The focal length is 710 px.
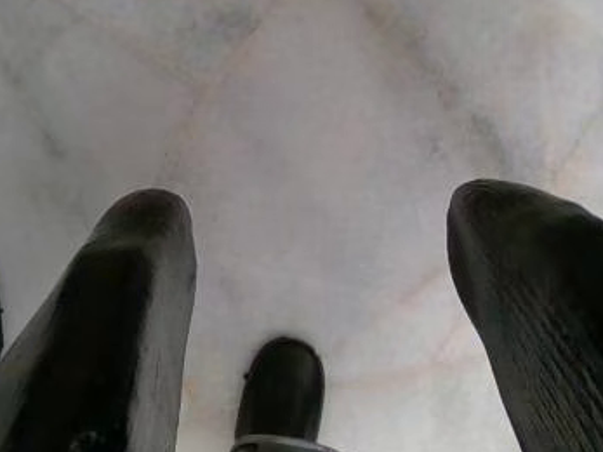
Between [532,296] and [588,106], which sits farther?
[588,106]

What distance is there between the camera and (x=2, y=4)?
2.160 ft

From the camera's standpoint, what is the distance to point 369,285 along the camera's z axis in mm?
659

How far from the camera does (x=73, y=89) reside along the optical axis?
25.92 inches

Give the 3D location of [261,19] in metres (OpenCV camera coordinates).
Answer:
(-0.039, -0.199, 0.664)

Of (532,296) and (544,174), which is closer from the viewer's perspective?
(532,296)

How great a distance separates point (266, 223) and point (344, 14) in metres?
0.214

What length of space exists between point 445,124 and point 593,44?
0.160m

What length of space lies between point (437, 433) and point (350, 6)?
0.401 m

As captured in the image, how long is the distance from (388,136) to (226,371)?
0.263m

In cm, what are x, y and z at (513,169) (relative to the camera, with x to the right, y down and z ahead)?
(19.5, -5.3, 66.7)

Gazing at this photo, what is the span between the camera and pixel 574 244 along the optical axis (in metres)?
0.077

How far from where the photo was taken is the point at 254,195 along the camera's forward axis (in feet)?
2.164

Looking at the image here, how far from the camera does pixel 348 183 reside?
26.06 inches

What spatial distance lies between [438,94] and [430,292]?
18.4 centimetres

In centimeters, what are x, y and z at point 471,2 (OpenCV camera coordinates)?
(16.2, -21.4, 67.0)

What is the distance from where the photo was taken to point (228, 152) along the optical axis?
66.0cm

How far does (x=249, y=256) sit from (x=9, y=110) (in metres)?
0.272

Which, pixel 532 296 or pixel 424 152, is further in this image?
pixel 424 152

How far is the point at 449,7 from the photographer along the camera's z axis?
669 millimetres

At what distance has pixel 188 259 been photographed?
10.0cm
